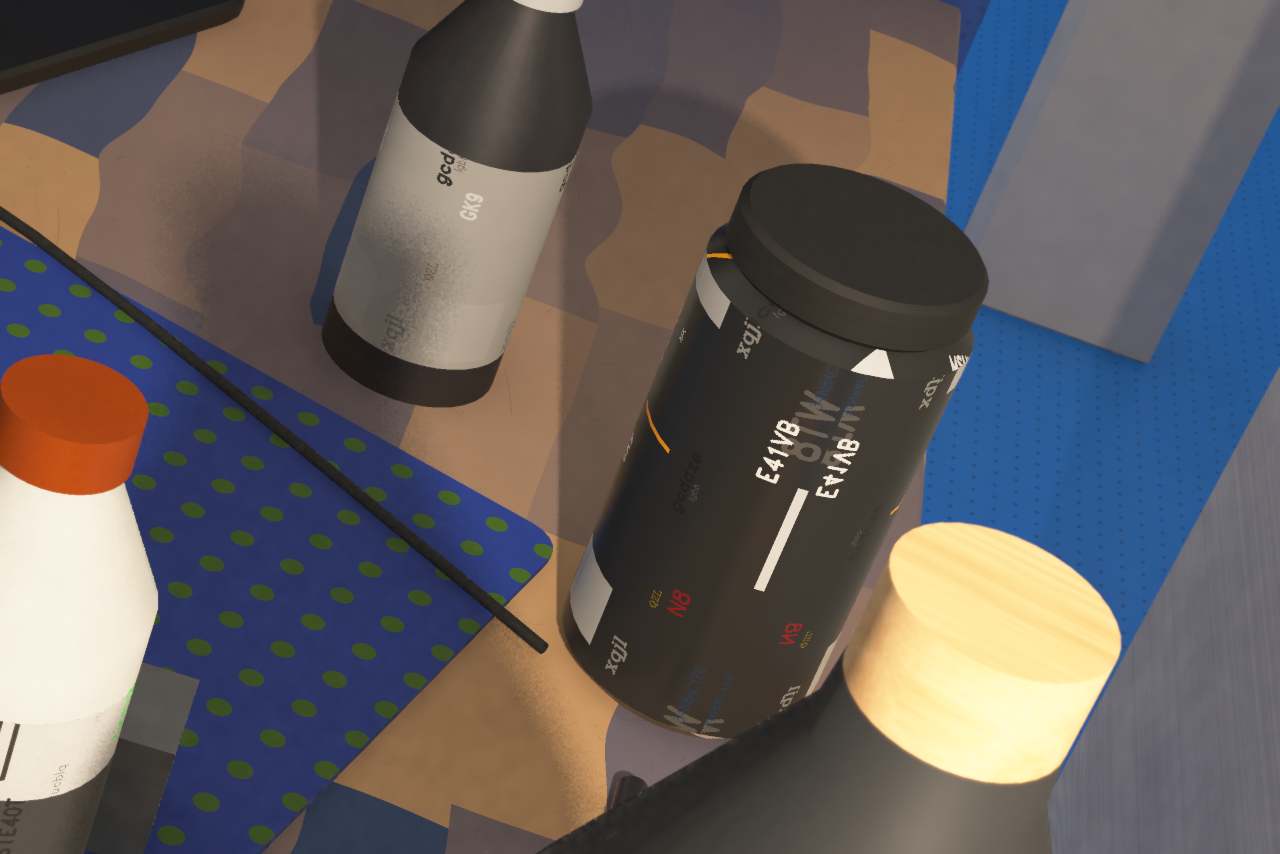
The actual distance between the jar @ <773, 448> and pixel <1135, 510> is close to 178.9 cm.
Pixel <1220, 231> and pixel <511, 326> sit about 221.0 cm from each other.
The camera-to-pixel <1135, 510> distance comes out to 251.8 cm.
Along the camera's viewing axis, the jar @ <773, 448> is 77.3 cm out.
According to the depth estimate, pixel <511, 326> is 93.0 cm from the camera.
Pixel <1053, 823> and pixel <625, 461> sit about 78.7 cm from each other.
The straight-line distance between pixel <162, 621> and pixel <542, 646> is 10.9 cm.
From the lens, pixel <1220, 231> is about 303.9 cm away.
